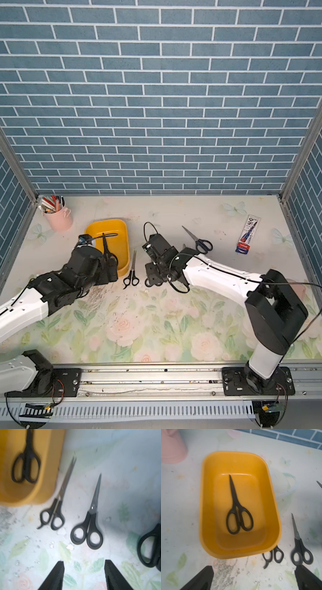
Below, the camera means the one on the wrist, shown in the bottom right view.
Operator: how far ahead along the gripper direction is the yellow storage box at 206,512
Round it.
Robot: The yellow storage box at 206,512 is 4 inches ahead.
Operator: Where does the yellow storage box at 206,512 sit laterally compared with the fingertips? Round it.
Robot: Estimate: 4 inches to the left.
